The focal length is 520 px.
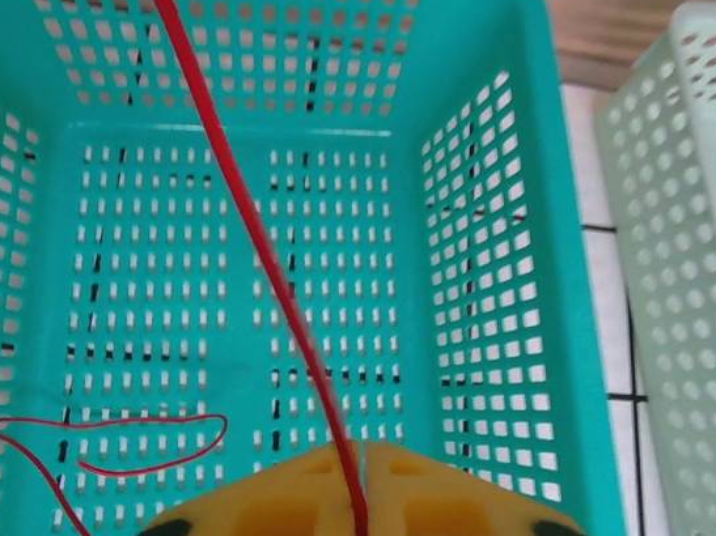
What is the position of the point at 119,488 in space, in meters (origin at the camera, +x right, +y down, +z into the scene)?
(-0.111, 0.103, 0.237)

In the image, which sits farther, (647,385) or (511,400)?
(647,385)

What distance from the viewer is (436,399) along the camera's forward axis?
262 millimetres

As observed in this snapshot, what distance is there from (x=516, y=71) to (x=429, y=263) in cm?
10.2

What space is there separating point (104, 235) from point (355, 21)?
164 mm

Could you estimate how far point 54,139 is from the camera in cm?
26.4

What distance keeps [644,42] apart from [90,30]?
0.336m

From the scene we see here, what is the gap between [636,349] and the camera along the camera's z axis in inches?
11.68

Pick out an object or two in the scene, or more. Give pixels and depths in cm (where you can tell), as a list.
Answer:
- teal basket [488, 222]: 22.8 cm
- red cable [240, 196]

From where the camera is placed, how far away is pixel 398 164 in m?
0.297

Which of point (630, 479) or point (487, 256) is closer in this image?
point (487, 256)

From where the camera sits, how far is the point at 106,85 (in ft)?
0.850

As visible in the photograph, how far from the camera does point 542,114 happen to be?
0.204 m

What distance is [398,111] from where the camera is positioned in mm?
287

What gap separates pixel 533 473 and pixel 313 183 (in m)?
0.182

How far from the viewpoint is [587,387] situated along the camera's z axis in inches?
6.98

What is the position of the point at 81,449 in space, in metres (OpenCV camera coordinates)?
(-0.130, 0.085, 0.239)
